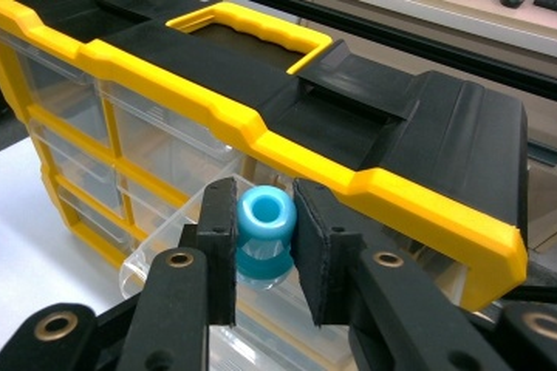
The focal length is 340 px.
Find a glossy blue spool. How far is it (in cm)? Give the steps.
Pixel: (265, 206)
Edge pixels: (266, 186), (266, 280)
Apparent span = 280 − 186 = 94 px
Physical span ≈ 2.8 cm
Distance from the camera = focal length × physical span ÷ apparent span = 340 × 2.8 ÷ 94 = 10.1 cm
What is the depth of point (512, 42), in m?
1.024
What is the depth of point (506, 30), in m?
1.016
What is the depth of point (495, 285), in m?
0.139
